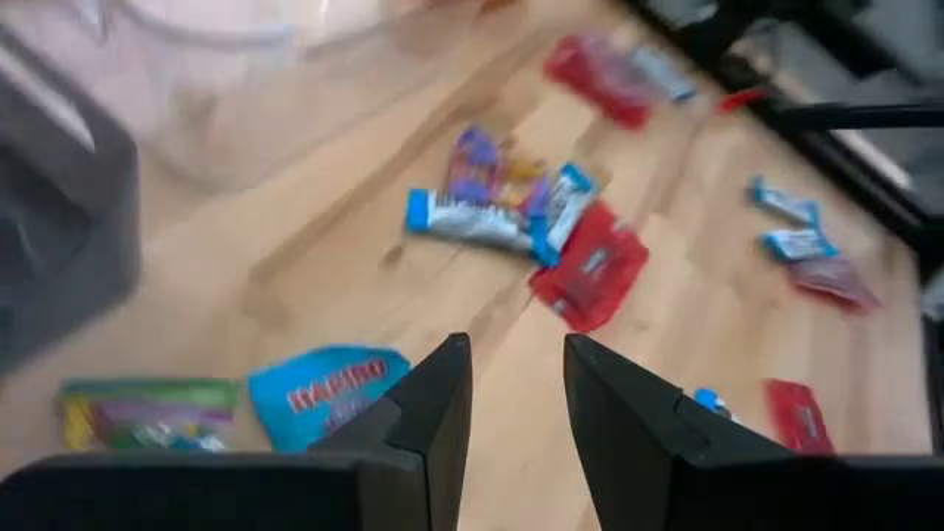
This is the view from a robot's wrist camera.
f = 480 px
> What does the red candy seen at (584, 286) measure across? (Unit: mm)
56 mm
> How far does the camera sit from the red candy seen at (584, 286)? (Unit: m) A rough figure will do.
0.33 m
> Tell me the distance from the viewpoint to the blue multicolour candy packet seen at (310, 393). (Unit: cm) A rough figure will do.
23 cm
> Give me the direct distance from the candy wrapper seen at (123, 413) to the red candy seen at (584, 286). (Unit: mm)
262 mm
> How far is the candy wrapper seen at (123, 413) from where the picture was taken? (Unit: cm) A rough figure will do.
20 cm
